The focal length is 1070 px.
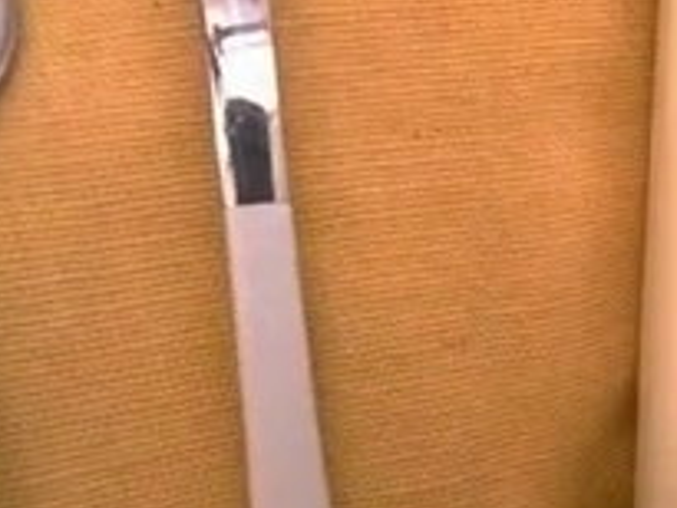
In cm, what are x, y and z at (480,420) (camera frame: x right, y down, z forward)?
(1.3, 1.5, 9.8)

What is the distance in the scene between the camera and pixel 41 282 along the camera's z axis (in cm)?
9.7

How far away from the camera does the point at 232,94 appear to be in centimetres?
9.9

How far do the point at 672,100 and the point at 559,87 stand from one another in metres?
0.010

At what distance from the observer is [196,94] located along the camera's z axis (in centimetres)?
9.9

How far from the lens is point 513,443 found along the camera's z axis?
0.320 ft

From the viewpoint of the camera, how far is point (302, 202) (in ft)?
0.323

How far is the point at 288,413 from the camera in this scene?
0.097 m

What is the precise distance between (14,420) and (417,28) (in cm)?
4.8

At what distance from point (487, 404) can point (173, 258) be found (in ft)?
0.098

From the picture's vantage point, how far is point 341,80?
0.099 meters

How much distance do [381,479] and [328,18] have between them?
0.134 feet

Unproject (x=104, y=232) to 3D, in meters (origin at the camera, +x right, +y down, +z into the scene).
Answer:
(-0.019, -0.001, 0.097)

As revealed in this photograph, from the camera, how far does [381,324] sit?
9.8cm

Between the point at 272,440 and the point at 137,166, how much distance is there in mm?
26

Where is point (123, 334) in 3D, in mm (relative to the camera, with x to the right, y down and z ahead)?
(-17, 7, 98)

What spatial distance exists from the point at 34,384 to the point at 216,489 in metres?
0.017

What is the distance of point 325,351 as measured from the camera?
98 mm
